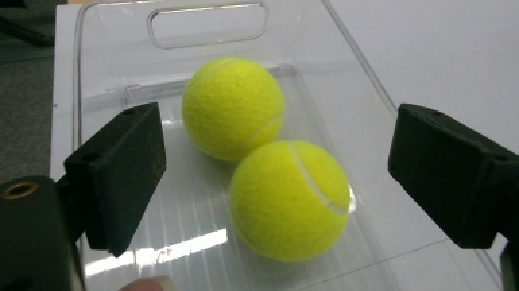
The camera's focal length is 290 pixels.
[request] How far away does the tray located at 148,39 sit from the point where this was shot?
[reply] Around 8.3 inches.
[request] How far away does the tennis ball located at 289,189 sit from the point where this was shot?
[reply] Around 5.7 inches.
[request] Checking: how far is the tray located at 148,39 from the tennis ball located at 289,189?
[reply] Around 6.0 inches.
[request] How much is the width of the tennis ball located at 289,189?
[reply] Close to 2.5 inches.
